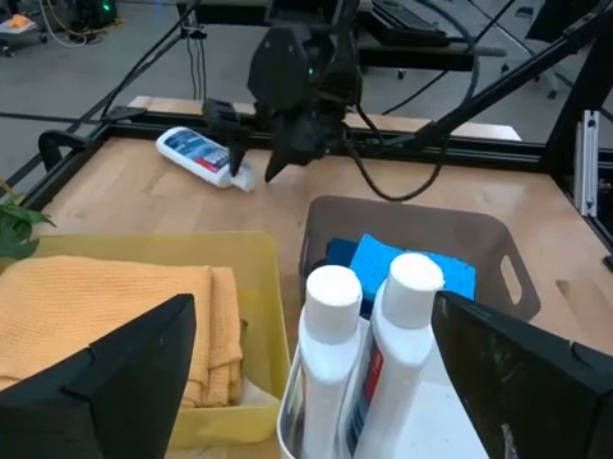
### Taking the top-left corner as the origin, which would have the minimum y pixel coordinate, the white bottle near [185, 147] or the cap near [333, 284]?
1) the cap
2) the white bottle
2)

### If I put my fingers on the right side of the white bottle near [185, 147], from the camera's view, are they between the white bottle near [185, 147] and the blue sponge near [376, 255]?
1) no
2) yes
2)

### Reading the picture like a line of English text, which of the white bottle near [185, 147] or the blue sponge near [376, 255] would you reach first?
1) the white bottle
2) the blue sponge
1)

